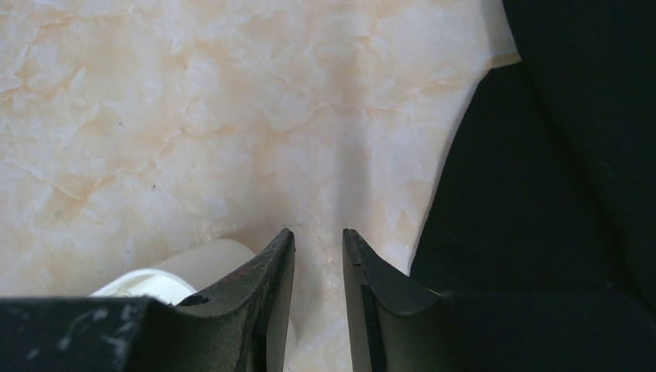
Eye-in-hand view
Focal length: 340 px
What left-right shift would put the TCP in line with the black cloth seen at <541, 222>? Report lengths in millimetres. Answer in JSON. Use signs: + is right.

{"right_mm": 110}

